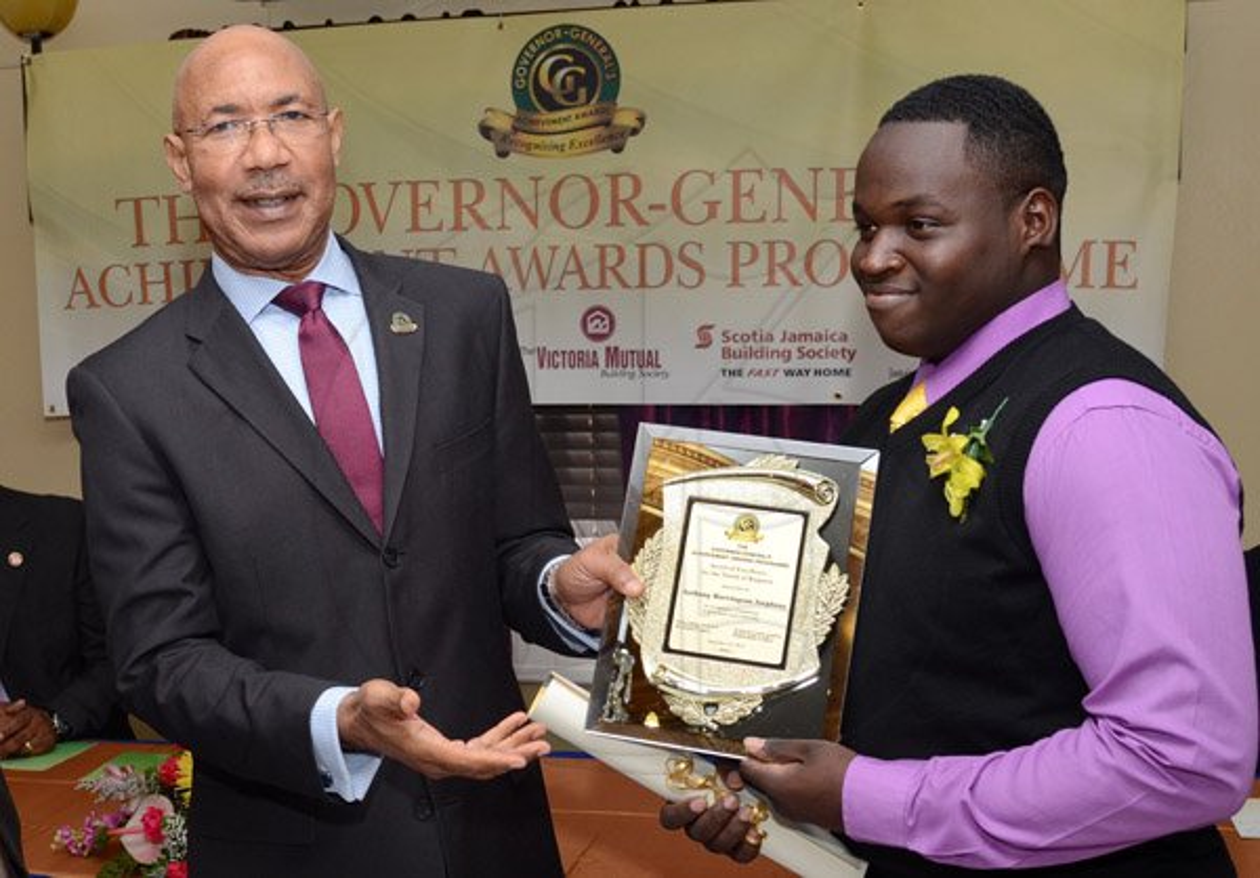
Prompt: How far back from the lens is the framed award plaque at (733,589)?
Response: About 1.61 m.

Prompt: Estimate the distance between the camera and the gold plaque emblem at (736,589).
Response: About 1.60 m.

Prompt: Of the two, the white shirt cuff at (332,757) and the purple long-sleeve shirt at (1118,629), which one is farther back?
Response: The white shirt cuff.

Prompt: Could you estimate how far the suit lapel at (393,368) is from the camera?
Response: About 1.79 m.

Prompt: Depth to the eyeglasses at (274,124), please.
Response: About 1.75 m.

